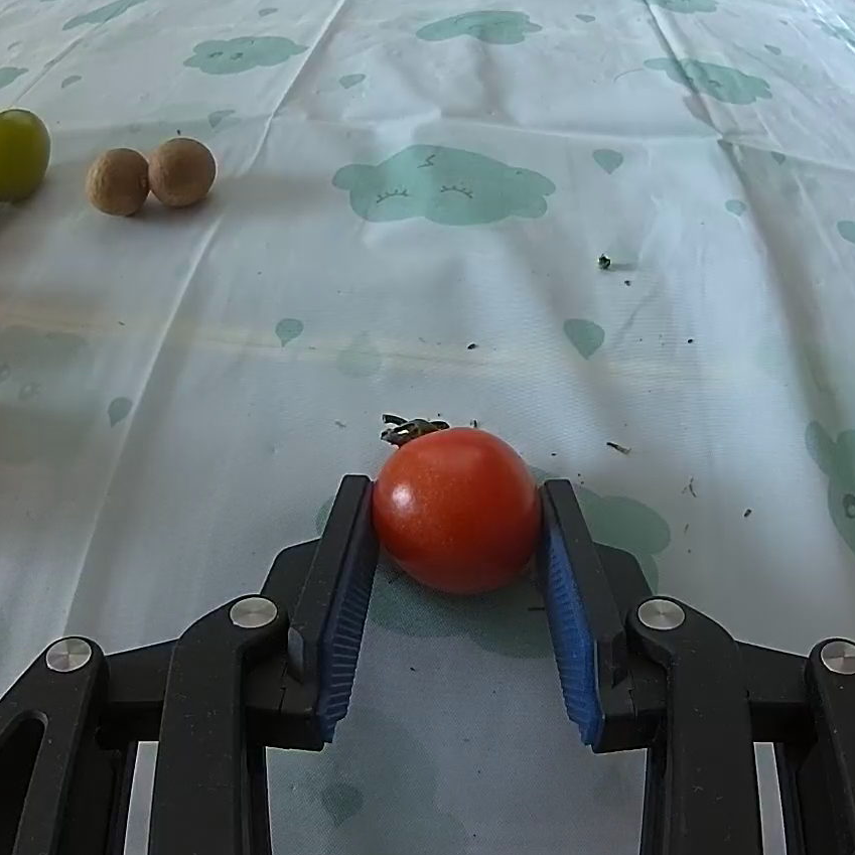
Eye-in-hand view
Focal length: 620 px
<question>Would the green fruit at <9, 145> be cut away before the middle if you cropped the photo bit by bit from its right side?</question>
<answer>No</answer>
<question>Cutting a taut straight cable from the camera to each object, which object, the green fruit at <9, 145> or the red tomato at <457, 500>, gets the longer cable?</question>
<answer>The green fruit</answer>
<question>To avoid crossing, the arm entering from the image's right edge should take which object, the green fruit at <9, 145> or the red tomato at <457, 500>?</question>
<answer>The red tomato</answer>
